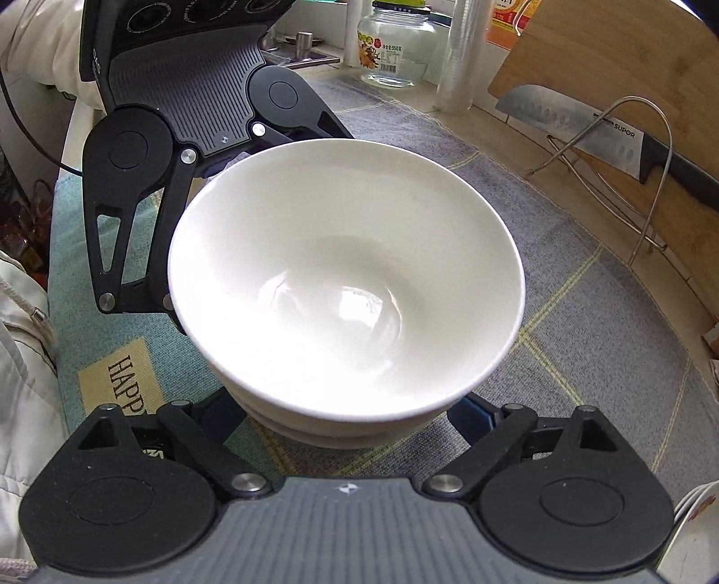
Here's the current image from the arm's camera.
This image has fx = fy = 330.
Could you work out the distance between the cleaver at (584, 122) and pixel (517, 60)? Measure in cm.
Approximately 11.1 centimetres
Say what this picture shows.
Black mechanical grippers are positioned around a glossy white bowl on a countertop covered with a cloth mat.
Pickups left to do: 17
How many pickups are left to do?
17 pickups
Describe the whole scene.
A white bowl sits on a grey and teal cloth with yellow lines, with black gripper parts at the top left and along the bottom. Behind it are a clear jar, a wooden board and a knife beside a wire rack. Pale fabric is visible along the left edge.
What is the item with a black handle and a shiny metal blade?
It is a kitchen knife.
